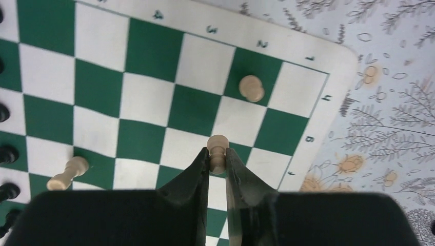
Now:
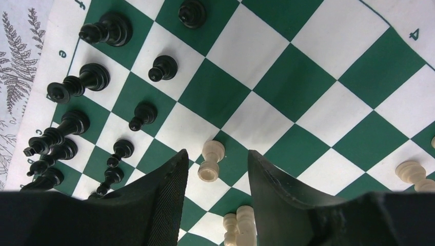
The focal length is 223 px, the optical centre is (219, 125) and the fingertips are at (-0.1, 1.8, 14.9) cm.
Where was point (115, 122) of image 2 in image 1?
out of view
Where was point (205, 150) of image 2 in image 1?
[66, 167]
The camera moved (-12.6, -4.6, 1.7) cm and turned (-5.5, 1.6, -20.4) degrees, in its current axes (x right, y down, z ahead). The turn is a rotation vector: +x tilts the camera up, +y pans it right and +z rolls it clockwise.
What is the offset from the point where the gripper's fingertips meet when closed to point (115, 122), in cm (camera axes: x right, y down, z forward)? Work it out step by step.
Same point in image 1: out of view, so can't triangulate
Depth by eye: about 16.8 cm
Right of the camera = (x - centre x) * depth / focal length = (115 - 219) * 16.8 / 223 = -7.8 cm
Down from the camera = (y - centre y) * depth / focal length = (122 - 125) * 16.8 / 223 = -0.2 cm
Offset = (right, down, depth) - fingertips = (-7.8, -0.2, 16.8) - (-0.1, 1.8, 14.9) = (-7.7, -2.0, 1.9) cm
Would closing now pinch that exact spot? no
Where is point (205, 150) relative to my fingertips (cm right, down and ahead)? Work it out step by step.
Same point in image 1: (66, 167)
Lens distortion: small
With the camera's turn undone = (66, 167) rotated by (5.5, -1.6, 20.4) degrees = (56, 88)
Disparity in x = 56 - 205 = -149 px
Pixels from centre = 56 - 219 = -163 px
Depth = (focal length * move right - pixels from centre * move ahead) / disparity = (223 * (-12.6) - (-163) * 1.7) / (-149) = (-2809.8 - (-277.1)) / (-149) = -2532.7 / (-149) = 17.0 cm
Right of the camera = (x - centre x) * depth / focal length = (205 - 219) * 17.0 / 223 = -1.1 cm
Down from the camera = (y - centre y) * depth / focal length = (150 - 125) * 17.0 / 223 = 1.9 cm
Offset = (right, down, depth) - fingertips = (-1.1, 1.9, 17.0) - (-0.1, 1.8, 14.9) = (-1.0, 0.1, 2.1) cm
Would closing now pinch that exact spot? maybe
